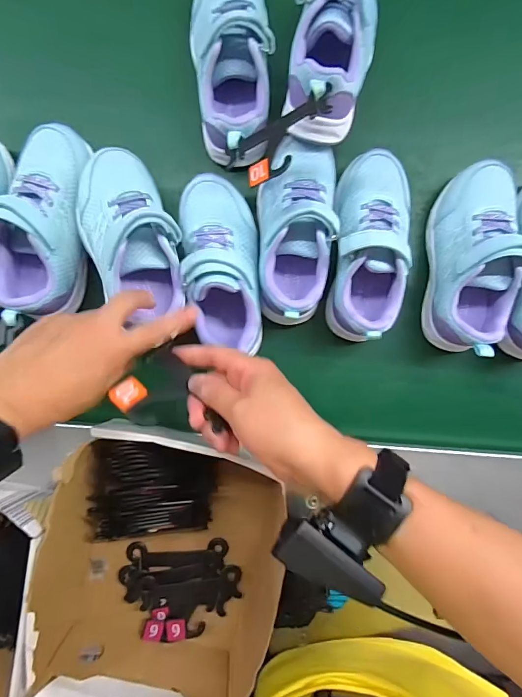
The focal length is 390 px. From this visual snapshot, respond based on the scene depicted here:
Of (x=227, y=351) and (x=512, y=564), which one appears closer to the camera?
(x=512, y=564)

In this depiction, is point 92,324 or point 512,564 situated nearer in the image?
point 512,564

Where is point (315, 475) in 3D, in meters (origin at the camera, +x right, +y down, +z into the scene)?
(0.035, 0.081, 0.250)

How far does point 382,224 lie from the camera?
0.368 meters

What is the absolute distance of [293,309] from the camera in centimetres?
36.2

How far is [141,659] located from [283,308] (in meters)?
0.375

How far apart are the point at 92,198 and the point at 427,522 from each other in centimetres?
36.9

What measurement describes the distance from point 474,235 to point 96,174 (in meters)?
0.358

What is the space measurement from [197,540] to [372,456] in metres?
0.251

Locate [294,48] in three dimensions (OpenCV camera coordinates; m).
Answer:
(0.030, -0.266, 0.347)

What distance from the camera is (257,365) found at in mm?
280

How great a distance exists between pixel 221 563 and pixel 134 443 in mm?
176

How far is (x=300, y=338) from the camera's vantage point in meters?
0.432

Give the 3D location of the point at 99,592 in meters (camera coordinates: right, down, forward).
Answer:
(-0.168, 0.254, 0.406)

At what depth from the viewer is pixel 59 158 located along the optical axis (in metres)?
0.372

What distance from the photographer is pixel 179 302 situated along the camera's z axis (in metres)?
0.362

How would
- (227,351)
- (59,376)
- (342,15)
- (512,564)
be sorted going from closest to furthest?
(512,564) → (59,376) → (227,351) → (342,15)

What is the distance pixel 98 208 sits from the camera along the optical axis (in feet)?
1.158

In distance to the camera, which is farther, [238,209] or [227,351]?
[238,209]

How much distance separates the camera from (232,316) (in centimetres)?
41.8

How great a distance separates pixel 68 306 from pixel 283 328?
22.4cm

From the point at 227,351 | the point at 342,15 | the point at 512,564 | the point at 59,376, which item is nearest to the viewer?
the point at 512,564

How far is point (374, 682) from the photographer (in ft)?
1.059
